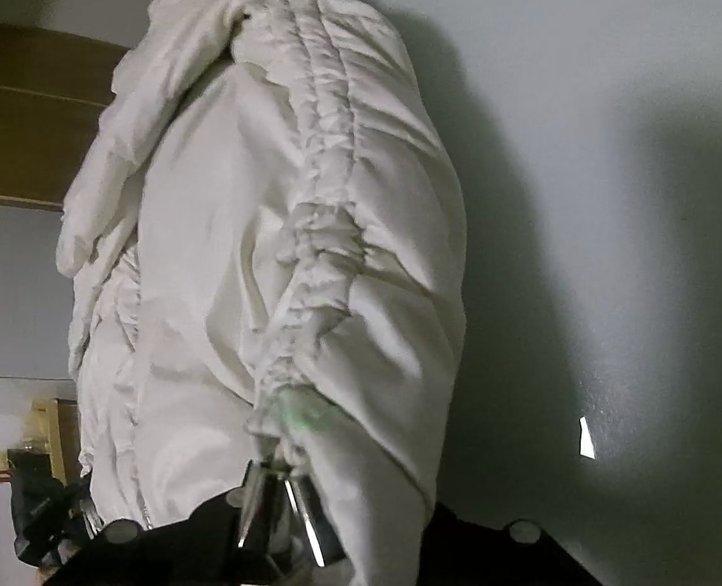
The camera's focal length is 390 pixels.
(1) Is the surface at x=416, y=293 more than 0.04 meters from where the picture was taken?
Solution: yes
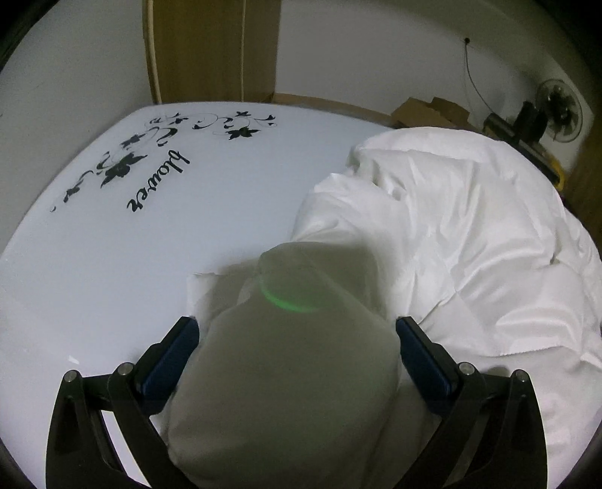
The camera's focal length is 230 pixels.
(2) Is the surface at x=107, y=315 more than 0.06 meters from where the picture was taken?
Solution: yes
